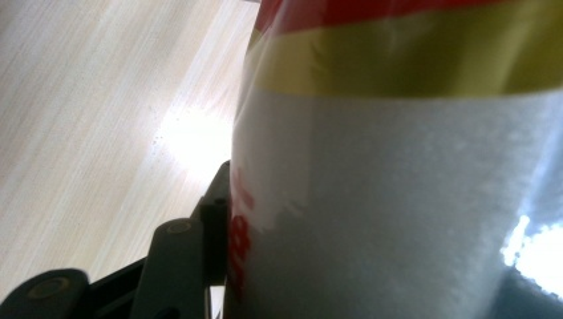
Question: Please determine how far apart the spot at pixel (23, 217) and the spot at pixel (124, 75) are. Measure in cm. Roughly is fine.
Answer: That's roughly 10 centimetres.

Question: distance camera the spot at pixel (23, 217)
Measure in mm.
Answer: It's roughly 153 millimetres from the lens.

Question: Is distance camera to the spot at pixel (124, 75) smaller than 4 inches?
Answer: No

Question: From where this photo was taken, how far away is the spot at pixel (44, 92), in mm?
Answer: Its depth is about 142 millimetres.

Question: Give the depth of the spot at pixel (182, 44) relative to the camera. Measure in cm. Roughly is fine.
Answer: 22 centimetres from the camera.

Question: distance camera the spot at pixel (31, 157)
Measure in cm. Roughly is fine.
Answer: The spot at pixel (31, 157) sits about 15 centimetres away.

